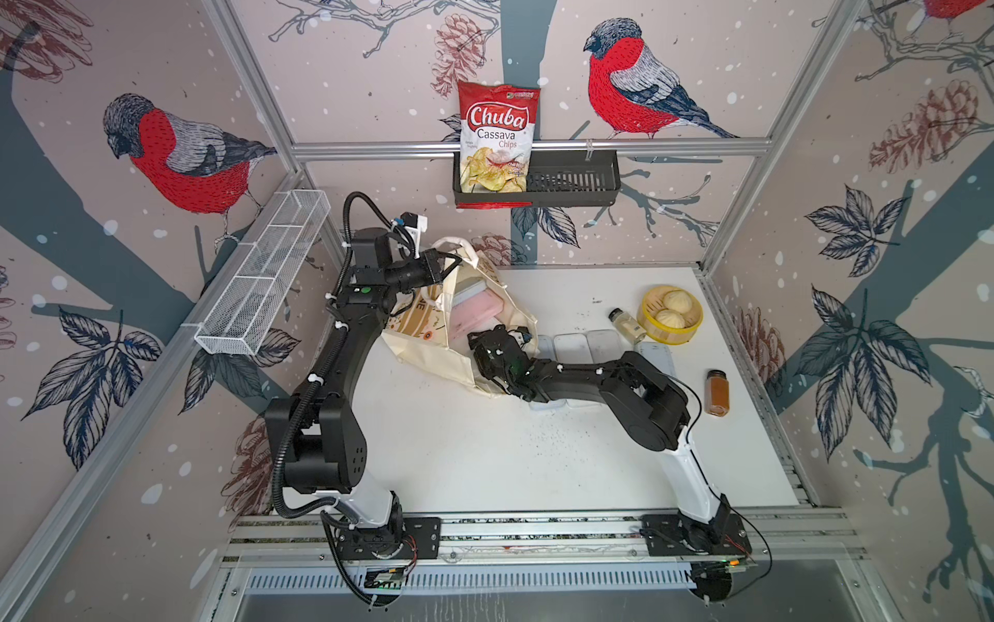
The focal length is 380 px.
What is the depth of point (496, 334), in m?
0.778
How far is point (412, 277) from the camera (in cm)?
71.7
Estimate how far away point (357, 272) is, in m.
0.648
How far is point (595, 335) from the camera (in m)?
1.034
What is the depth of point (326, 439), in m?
0.446
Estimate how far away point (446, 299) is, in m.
0.778
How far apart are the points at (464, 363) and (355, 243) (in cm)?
33.9
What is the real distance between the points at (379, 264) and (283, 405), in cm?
27.9
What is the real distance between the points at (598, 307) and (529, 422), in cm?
42.0
